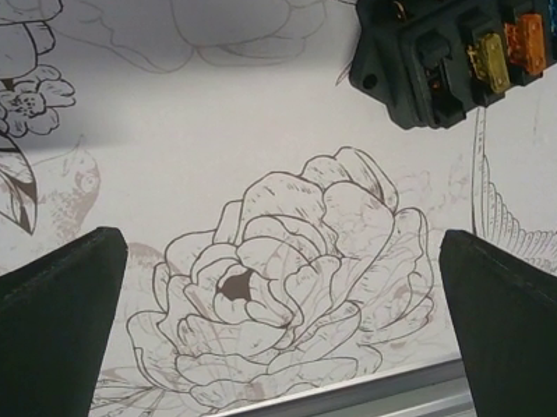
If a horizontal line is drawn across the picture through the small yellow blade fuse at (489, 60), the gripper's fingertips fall below it.
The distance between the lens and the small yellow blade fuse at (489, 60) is 166mm.
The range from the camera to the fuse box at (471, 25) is 164mm.
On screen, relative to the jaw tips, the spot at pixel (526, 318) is lower.
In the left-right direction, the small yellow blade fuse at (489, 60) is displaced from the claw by 68mm to the right.
